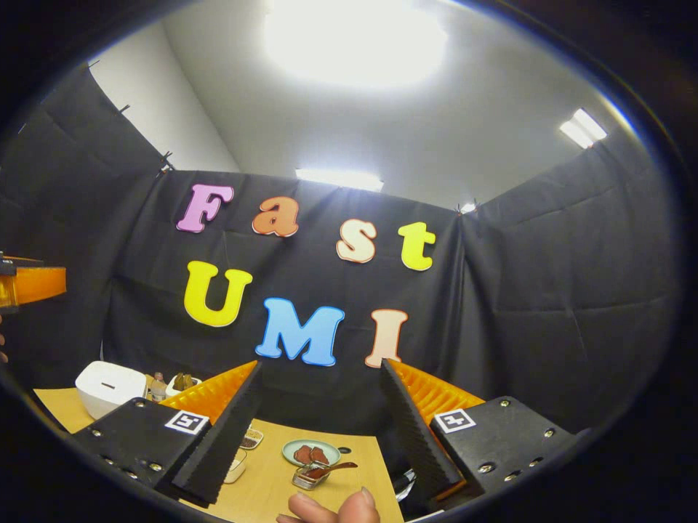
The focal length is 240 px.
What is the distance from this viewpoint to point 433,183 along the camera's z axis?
295.1 cm

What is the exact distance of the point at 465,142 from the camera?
204.9 centimetres

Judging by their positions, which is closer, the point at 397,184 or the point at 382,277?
the point at 382,277

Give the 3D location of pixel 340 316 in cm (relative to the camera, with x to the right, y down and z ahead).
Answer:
(-3.3, 27.1, 99.1)

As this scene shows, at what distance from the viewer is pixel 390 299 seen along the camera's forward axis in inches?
41.44

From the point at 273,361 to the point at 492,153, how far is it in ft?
10.034

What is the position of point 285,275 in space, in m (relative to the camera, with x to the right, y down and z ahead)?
(-0.281, 0.071, 1.006)

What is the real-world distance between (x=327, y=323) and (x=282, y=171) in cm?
283.3

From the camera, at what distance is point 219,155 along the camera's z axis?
2297 millimetres

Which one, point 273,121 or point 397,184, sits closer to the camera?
point 273,121

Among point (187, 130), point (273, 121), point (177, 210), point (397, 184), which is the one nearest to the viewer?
point (177, 210)

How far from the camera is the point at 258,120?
198.4 cm

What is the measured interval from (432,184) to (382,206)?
2.193 metres

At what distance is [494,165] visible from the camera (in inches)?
89.59

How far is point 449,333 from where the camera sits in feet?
3.252

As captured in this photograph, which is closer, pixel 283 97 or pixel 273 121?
pixel 283 97

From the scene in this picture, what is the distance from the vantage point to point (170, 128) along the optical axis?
1.352 metres

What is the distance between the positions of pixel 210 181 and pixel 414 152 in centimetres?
226.3

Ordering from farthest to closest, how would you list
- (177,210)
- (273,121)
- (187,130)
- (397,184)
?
(397,184)
(273,121)
(187,130)
(177,210)

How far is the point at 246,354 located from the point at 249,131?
265.1cm

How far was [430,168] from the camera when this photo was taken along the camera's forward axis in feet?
8.717

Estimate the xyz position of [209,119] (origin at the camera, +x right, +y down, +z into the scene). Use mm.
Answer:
(-1504, -1858, 1797)

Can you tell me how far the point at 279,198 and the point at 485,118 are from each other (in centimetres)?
224.5
